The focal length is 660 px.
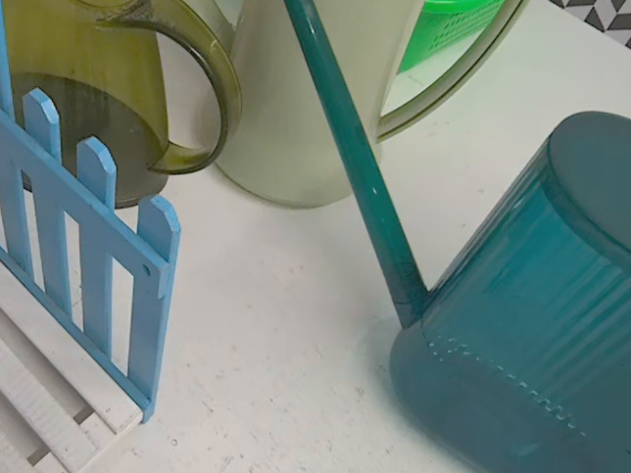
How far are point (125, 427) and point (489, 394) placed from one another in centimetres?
19.4

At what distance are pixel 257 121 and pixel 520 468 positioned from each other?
0.249 metres

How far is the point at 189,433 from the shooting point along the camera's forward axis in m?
0.382

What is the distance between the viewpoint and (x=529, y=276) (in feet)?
1.083

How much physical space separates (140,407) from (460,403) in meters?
0.175

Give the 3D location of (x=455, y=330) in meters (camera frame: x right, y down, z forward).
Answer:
(0.067, 0.046, 0.375)

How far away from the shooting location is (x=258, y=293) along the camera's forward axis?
1.486ft

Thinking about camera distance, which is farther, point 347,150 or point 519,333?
point 347,150

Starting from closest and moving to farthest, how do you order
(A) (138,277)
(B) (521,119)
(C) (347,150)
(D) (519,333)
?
1. (A) (138,277)
2. (D) (519,333)
3. (C) (347,150)
4. (B) (521,119)

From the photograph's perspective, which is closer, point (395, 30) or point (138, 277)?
point (138, 277)

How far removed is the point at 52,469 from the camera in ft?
1.109

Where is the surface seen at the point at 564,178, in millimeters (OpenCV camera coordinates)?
(98, -23, 313)

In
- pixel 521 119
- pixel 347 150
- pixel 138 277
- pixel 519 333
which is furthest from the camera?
pixel 521 119

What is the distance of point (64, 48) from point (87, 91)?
3.4cm

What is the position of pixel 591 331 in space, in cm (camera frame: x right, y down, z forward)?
(11.1, 3.8, 32.4)

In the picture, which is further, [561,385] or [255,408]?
[255,408]

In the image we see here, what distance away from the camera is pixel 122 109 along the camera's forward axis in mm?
440

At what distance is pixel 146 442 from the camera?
370 millimetres

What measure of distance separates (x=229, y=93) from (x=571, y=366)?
0.751ft

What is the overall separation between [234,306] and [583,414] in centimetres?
19.8

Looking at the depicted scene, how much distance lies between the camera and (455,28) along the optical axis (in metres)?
0.626

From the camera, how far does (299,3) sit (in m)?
0.382

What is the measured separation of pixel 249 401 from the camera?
406 mm
